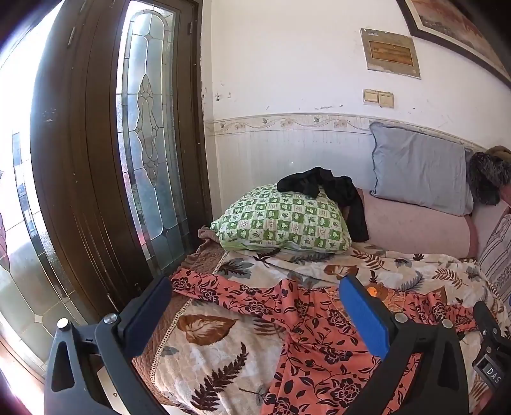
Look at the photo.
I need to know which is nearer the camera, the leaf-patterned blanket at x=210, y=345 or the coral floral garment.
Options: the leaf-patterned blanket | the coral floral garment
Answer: the coral floral garment
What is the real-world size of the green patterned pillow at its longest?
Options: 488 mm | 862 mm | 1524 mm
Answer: 488 mm
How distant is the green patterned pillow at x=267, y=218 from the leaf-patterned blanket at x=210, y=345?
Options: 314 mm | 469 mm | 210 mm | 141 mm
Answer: 469 mm
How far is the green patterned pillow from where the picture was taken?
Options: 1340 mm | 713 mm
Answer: 713 mm
